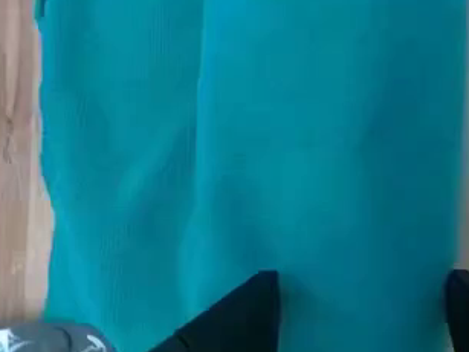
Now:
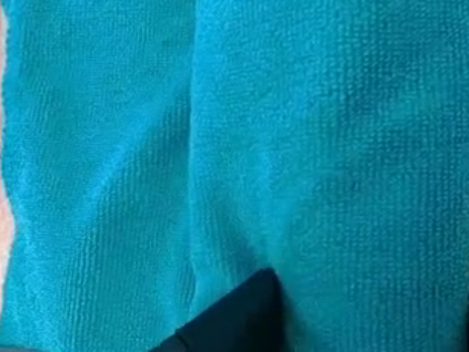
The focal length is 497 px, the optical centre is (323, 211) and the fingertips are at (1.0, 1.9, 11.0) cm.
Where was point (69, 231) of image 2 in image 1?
[104, 223]
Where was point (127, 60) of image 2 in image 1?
[149, 73]
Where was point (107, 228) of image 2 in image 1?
[138, 222]
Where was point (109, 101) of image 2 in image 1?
[135, 110]
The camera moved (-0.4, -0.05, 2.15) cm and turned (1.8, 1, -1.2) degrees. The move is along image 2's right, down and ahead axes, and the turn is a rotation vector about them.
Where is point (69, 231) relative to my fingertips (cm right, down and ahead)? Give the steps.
Match in image 1: (104, 223)
Lens distortion: small
Without the rotation = (104, 223) rotated by (-1.8, -1, 1.2) degrees = (93, 234)
Disparity in x = 93 - 69 = 24 px
Pixels from centre = 93 - 323 = -230 px
Depth = (focal length · move right - pixels from centre · move ahead) / disparity = (497 · (-0.4) - (-230) · 2.15) / 24 = (-198.8 - (-494.5)) / 24 = 295.7 / 24 = 12.3 cm
Right of the camera = (x - centre x) · depth / focal length = (69 - 323) · 12.3 / 497 = -6.3 cm
Down from the camera = (y - centre y) · depth / focal length = (231 - 211) · 12.3 / 497 = 0.5 cm
From the fingertips = (right, down, depth) - fingertips = (-6.3, 0.5, 12.3) - (1.0, 1.9, 11.0) = (-7.3, -1.4, 1.3) cm
Is that point where the fingertips would close? no
